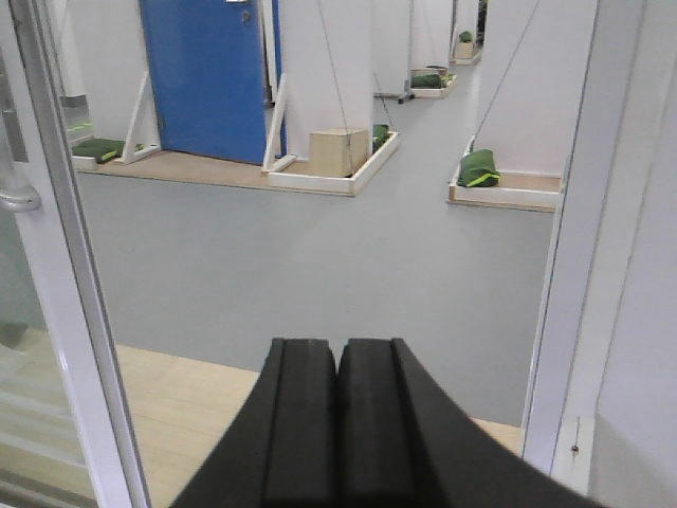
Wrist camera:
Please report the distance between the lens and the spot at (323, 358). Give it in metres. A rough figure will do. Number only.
0.10
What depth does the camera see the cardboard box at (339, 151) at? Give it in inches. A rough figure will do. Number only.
114
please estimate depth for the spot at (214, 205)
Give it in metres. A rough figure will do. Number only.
2.85
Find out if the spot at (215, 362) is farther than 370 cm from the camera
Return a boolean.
False
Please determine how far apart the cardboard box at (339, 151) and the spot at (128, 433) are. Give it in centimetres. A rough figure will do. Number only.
221
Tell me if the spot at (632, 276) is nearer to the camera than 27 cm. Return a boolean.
False
